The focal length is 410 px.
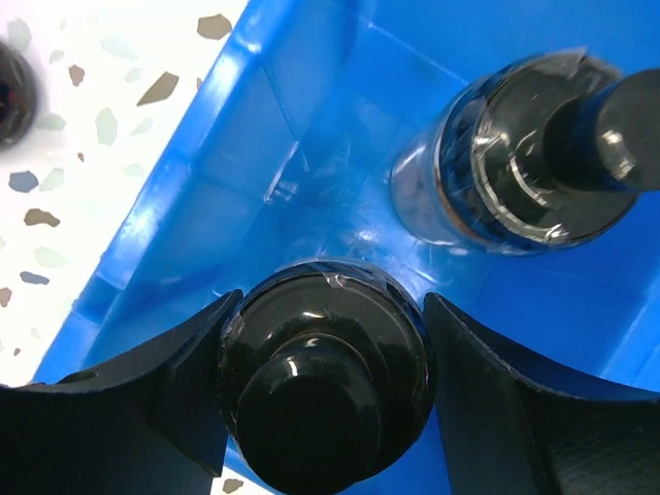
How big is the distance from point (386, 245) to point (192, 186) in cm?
12.8

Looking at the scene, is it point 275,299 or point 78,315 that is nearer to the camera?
point 275,299

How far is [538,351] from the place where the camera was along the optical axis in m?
0.149

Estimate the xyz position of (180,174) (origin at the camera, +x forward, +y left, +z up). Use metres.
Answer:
(0.113, 0.044, 0.022)

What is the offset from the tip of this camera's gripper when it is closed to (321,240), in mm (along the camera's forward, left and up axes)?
(75, 8, 25)

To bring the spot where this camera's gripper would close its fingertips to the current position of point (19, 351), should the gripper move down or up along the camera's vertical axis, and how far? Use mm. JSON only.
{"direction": "down", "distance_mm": 37}

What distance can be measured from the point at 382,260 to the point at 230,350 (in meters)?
0.143

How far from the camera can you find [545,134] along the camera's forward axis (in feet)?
0.342

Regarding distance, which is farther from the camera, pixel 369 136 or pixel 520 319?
pixel 369 136

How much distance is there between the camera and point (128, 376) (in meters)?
0.071

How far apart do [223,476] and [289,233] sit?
159 mm

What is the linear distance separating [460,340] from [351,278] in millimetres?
29

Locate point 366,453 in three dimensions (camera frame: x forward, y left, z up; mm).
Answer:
(77, -5, -38)

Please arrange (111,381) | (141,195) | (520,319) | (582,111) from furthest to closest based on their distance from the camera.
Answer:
(520,319) → (141,195) → (582,111) → (111,381)

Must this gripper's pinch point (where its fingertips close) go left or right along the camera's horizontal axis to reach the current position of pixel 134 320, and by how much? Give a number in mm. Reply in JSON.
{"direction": "left", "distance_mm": 65}

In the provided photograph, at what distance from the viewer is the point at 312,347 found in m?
0.078

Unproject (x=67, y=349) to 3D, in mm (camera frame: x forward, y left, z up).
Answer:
(116, 78, -28)

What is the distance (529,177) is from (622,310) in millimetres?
55

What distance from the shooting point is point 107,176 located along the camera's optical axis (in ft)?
0.730

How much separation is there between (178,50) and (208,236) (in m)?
0.126

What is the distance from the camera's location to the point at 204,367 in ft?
0.265

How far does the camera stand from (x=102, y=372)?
0.075 meters

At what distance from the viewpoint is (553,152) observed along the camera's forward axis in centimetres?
10.0

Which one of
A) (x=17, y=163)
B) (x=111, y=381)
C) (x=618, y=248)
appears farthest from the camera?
(x=17, y=163)

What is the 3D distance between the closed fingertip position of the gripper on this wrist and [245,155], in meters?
0.064

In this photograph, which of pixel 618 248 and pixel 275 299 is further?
pixel 618 248

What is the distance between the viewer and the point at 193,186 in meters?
0.119
